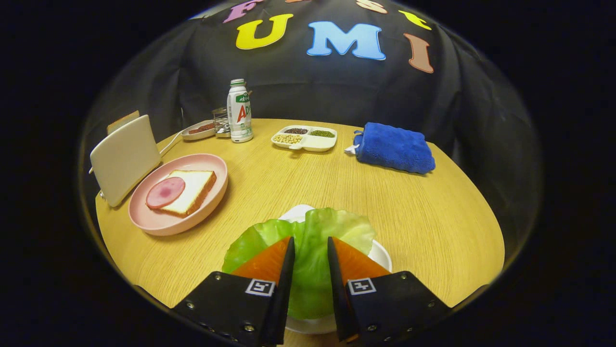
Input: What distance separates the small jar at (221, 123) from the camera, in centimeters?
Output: 40 centimeters
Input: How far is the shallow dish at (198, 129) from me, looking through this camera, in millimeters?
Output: 471 millimeters
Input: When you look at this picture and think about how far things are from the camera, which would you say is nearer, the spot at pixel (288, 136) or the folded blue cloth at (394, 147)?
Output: the folded blue cloth at (394, 147)
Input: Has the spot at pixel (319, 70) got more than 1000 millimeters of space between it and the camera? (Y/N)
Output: N
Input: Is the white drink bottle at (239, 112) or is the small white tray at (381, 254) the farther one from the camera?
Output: the white drink bottle
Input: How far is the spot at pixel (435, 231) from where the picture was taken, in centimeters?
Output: 15 centimeters
